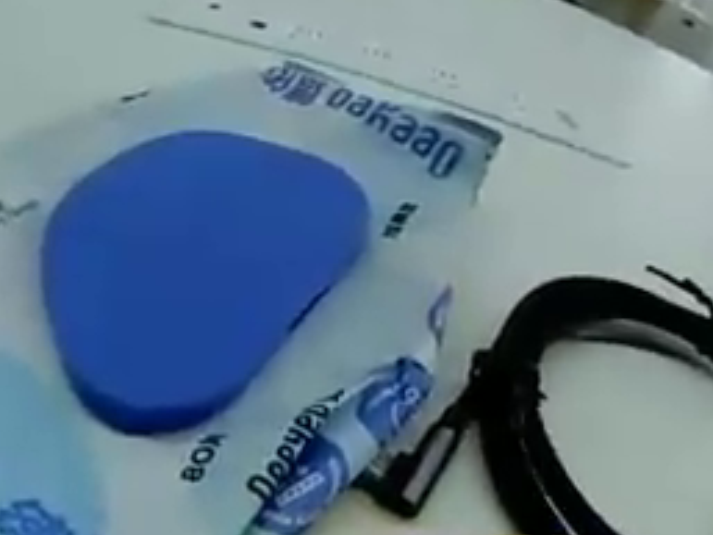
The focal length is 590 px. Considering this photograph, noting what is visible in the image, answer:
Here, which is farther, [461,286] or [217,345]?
[461,286]

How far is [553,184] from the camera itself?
0.267 metres

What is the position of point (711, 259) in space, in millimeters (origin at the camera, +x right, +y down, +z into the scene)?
(178, -4, 259)

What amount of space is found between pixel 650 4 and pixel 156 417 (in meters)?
3.217

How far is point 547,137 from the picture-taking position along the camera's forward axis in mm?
313

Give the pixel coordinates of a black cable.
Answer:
(633, 408)

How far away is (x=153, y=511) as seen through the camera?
0.311ft

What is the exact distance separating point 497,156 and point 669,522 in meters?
0.188

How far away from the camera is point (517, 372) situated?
0.147 m

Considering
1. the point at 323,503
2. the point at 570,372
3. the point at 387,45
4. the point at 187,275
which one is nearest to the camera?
the point at 323,503

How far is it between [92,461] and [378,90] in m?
0.237

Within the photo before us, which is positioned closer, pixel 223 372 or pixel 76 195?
pixel 223 372

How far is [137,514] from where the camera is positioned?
0.305 ft

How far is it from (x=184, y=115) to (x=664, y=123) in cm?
39.8

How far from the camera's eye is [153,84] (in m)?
0.235

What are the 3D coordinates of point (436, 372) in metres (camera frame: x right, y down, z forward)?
(0.021, 0.028, 0.156)

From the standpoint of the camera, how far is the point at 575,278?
0.180m

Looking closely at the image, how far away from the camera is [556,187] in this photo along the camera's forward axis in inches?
10.46
